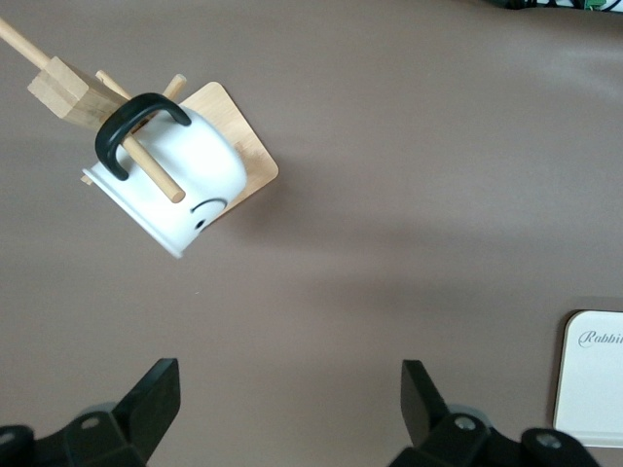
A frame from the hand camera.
1. How far should I advance the hand so its fingertips are level with the white cup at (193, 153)?
4.6 inches
2. Tell me the along-axis distance from the gripper's tips to the black handle.
3.2 inches
3. need to line up on the black handle, how much each way
3.9 inches left, 5.4 inches up
4. For alignment with the white cup, how should the TCP move across and up or down in its own frame?
3.0 inches left, 4.5 inches up
